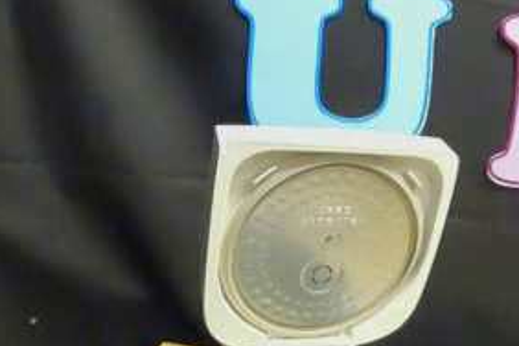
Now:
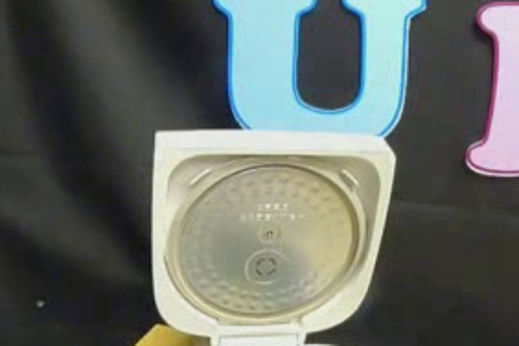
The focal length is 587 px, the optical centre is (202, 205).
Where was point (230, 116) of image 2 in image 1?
[249, 122]
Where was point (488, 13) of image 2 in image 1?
[511, 24]
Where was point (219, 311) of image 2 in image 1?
[269, 324]
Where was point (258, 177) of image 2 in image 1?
[324, 177]
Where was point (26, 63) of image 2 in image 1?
[29, 61]
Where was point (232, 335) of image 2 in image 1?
out of view
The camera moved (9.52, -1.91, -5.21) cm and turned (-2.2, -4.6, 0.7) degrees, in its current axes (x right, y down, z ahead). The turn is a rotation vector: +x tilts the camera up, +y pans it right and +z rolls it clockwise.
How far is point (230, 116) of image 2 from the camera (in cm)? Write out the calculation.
Same point in image 1: (249, 122)
Lens distortion: too large to triangulate
Estimated depth ≈ 92.7 cm
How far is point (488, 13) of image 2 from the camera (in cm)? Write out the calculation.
Same point in image 1: (511, 24)
Lens distortion: too large to triangulate
Estimated depth ≈ 78.3 cm
